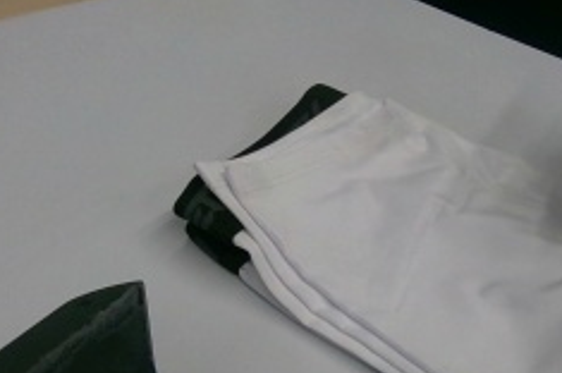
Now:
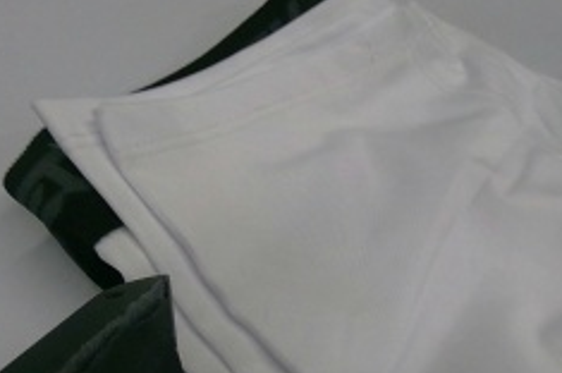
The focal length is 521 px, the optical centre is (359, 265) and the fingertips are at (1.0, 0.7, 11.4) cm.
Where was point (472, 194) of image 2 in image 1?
[435, 215]
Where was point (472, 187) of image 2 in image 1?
[434, 211]
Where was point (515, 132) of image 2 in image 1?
[460, 179]
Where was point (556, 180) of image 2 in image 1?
[486, 206]
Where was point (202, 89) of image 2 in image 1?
[272, 156]
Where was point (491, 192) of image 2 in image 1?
[446, 213]
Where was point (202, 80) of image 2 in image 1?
[270, 150]
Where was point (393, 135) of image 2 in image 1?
[385, 182]
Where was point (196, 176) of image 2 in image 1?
[271, 206]
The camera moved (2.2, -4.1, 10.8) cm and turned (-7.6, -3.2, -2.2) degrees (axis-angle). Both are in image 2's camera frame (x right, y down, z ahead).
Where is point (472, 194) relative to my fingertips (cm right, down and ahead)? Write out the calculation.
Same point in image 1: (435, 215)
Lens distortion: small
Corrected for the turn = (435, 215) rotated by (7.6, 3.2, 2.2) degrees = (470, 147)
Shift in y = 147 - 194 = -47 px
Pixels from centre = 147 - 265 = -118 px
Depth = (focal length · move down - pixels from centre · move ahead) / shift = (521 · (-4.1) - (-118) · 10.8) / (-47) = (-2136.1 - (-1274.4)) / (-47) = -861.7 / (-47) = 18.3 cm
Right of the camera = (x - centre x) · depth / focal length = (472 - 359) · 18.3 / 521 = 4.0 cm
Down from the camera = (y - centre y) · depth / focal length = (194 - 265) · 18.3 / 521 = -2.5 cm
From the fingertips = (right, down, depth) - fingertips = (4.0, -2.5, 18.3) - (1.0, 0.7, 11.4) = (3.0, -3.2, 6.9) cm
Between the fingers? no
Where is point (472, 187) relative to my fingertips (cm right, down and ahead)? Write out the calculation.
Same point in image 1: (434, 211)
Lens distortion: small
Corrected for the turn = (434, 211) rotated by (7.6, 3.2, 2.2) degrees = (470, 142)
Shift in y = 142 - 187 = -45 px
Pixels from centre = 142 - 265 = -123 px
Depth = (focal length · move down - pixels from centre · move ahead) / shift = (521 · (-4.1) - (-123) · 10.8) / (-45) = (-2136.1 - (-1328.4)) / (-45) = -807.7 / (-45) = 17.9 cm
Right of the camera = (x - centre x) · depth / focal length = (472 - 359) · 17.9 / 521 = 3.9 cm
Down from the camera = (y - centre y) · depth / focal length = (187 - 265) · 17.9 / 521 = -2.7 cm
From the fingertips = (right, down, depth) - fingertips = (3.9, -2.7, 17.9) - (1.0, 0.7, 11.4) = (2.9, -3.4, 6.5) cm
Between the fingers? no
